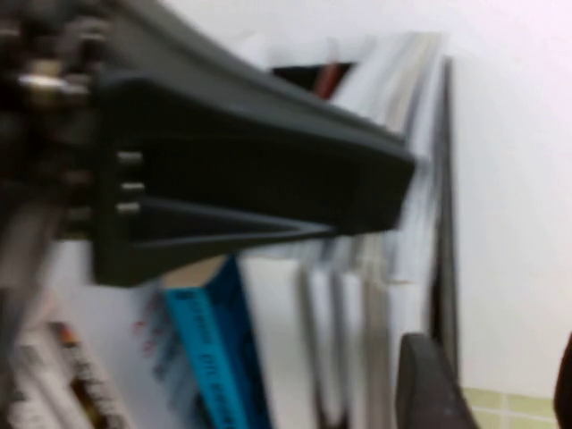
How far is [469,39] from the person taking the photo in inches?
11.90

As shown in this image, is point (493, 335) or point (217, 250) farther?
point (493, 335)

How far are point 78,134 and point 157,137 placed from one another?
0.013 metres

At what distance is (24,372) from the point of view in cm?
20.2

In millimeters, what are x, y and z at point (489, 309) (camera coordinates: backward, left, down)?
(-413, -159, 67)

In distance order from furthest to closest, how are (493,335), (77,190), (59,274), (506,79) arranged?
(493,335) > (506,79) > (59,274) > (77,190)

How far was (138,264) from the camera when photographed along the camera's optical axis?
10.9cm

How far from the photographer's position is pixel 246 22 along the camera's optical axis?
335 mm

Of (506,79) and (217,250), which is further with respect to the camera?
(506,79)

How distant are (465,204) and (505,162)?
0.039 metres

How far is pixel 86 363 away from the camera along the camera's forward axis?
0.192 m

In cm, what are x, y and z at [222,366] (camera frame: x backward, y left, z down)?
(-22.9, 2.4, 6.2)

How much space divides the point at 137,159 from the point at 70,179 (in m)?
0.012

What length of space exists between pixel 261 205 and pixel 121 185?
3.0cm

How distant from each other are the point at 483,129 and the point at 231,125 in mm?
271

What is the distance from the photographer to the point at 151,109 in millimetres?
91

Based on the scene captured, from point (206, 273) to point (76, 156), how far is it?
0.120 meters

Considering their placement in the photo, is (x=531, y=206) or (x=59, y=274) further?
(x=531, y=206)

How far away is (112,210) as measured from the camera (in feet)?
0.327

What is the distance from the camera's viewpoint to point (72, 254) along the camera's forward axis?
17.2 centimetres

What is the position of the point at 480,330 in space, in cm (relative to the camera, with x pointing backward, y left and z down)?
(-42.7, -15.8, 8.6)

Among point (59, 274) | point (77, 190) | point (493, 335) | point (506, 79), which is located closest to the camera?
point (77, 190)

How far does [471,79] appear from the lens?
31.4 cm
